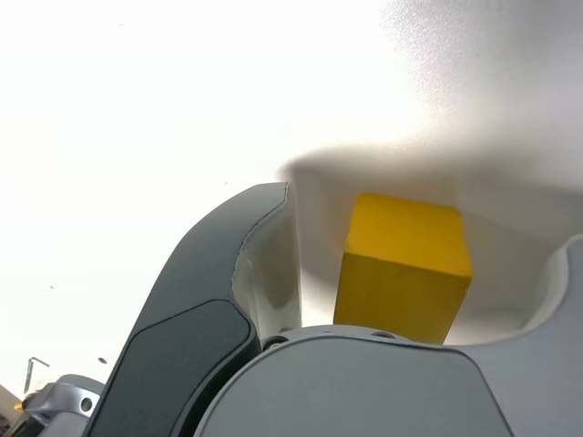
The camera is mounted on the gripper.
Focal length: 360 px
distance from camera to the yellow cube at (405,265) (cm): 11.1
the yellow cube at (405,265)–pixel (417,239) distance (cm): 1.4
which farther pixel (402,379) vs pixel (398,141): pixel (398,141)
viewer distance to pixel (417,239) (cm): 12.1
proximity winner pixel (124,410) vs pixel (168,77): pixel (124,410)
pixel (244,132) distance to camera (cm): 14.7
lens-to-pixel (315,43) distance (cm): 12.1
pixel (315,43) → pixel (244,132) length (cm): 4.5
